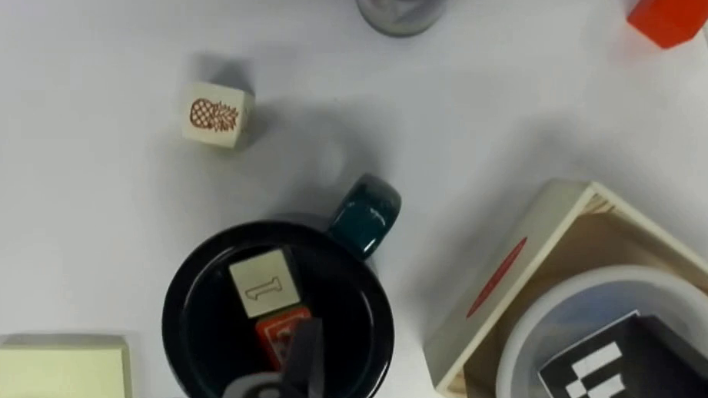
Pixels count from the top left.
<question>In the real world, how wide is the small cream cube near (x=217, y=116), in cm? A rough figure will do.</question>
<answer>~3 centimeters</answer>
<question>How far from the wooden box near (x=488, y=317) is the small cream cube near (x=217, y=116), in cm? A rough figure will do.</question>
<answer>~17 centimeters</answer>
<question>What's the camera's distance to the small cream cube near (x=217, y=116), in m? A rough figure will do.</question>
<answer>~0.29 meters</answer>
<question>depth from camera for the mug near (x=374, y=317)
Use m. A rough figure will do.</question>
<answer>~0.26 meters</answer>
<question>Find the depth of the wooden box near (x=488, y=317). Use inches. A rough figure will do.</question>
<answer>~11 inches</answer>
